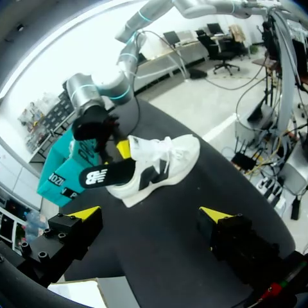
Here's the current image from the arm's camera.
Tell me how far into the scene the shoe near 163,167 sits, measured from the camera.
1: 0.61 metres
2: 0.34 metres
2
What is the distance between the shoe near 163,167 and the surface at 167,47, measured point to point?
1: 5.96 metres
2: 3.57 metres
2
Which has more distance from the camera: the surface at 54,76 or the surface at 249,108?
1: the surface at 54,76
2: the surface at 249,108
1
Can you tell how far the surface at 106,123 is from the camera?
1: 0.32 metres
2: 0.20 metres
1
